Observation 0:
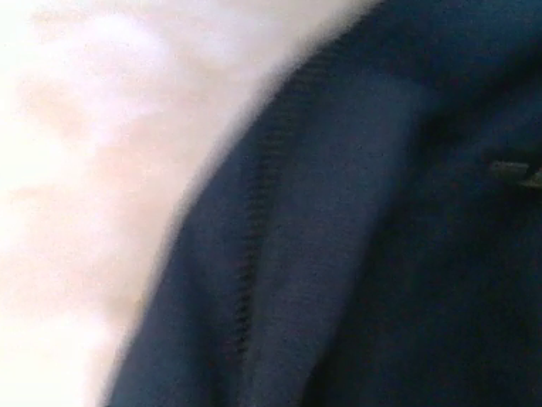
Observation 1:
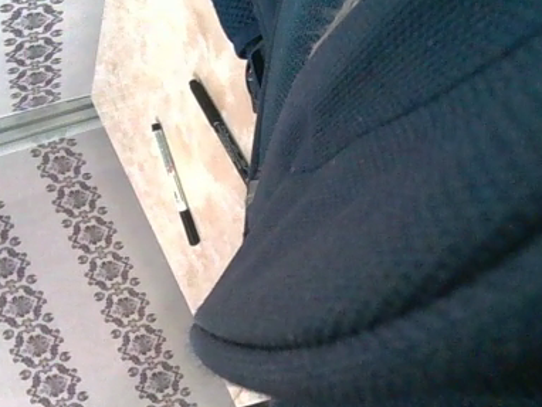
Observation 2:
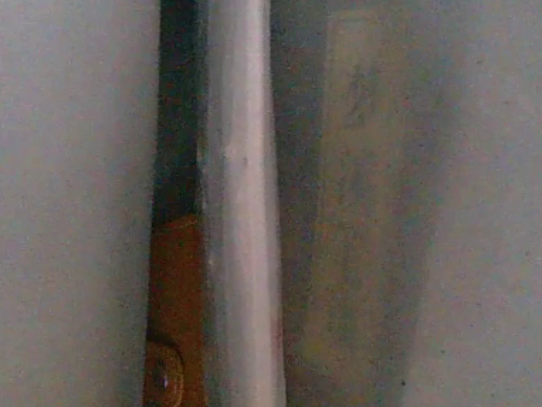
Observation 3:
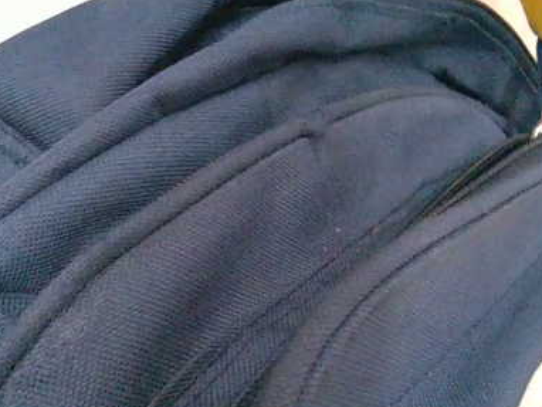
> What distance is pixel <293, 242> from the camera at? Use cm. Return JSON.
{"result_cm": 13.6}
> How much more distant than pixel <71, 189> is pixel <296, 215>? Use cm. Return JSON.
{"result_cm": 2.3}
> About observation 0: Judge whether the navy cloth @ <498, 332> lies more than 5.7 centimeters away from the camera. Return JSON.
{"result": true}
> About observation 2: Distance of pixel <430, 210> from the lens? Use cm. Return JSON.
{"result_cm": 10.2}
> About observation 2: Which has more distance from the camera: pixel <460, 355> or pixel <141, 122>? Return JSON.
{"result": "pixel <460, 355>"}
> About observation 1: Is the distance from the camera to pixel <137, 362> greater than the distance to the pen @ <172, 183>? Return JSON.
{"result": true}
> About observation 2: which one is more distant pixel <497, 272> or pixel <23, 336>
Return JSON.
{"result": "pixel <497, 272>"}
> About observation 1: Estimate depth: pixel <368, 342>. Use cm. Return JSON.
{"result_cm": 6.5}
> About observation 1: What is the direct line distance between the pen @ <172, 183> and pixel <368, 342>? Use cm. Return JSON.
{"result_cm": 58.9}
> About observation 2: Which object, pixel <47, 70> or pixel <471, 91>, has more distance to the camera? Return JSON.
{"result": "pixel <471, 91>"}
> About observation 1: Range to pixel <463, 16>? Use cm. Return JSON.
{"result_cm": 6.9}
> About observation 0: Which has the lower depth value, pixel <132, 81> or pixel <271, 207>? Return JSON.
{"result": "pixel <271, 207>"}
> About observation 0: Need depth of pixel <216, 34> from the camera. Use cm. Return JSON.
{"result_cm": 14.8}
